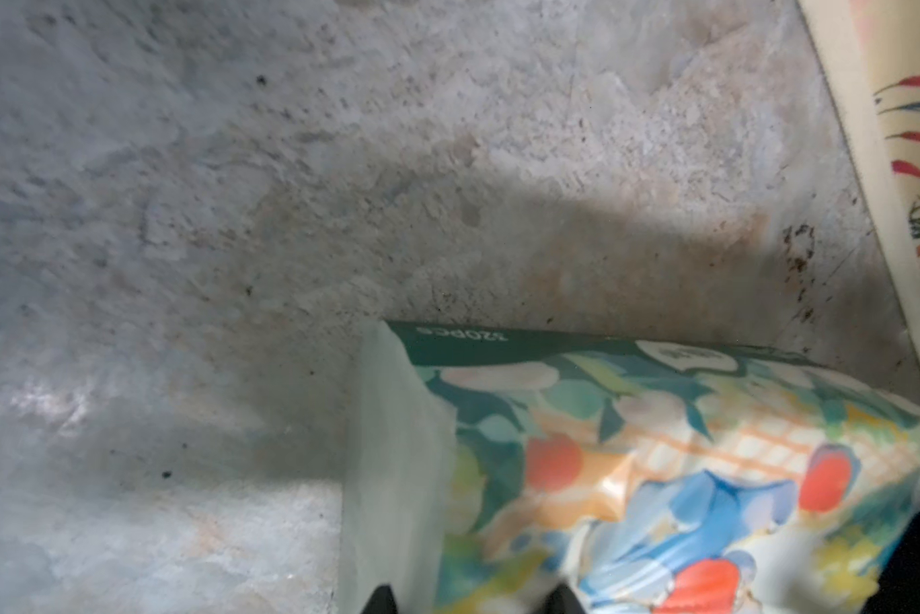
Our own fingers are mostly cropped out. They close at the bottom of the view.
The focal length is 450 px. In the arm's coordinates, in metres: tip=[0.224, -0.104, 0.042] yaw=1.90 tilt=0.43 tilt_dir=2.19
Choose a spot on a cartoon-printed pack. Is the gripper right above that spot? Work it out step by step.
Cartoon-printed pack: at (667, 526)
Spot straight below the gripper: (467, 600)
Offset right in the picture ≈ 0.036 m
Offset up in the picture ≈ 0.018 m
Picture right, in the arm's axes = (cos(yaw), sin(yaw)) = (cos(1.90), sin(1.90)) = (-0.323, 0.946)
Picture up, in the arm's axes = (-sin(yaw), cos(yaw)) = (-0.946, -0.323)
Move = offset right × picture right + offset up × picture up = 0.036 × (-0.323, 0.946) + 0.018 × (-0.946, -0.323) = (-0.029, 0.028) m
Target = tip + move = (0.224, -0.104) + (-0.029, 0.028) = (0.195, -0.076) m
Distance to move = √((-0.029)² + 0.028²) = 0.040 m
Lined up (within 0.02 m)? 0.040 ≥ 0.02, so no
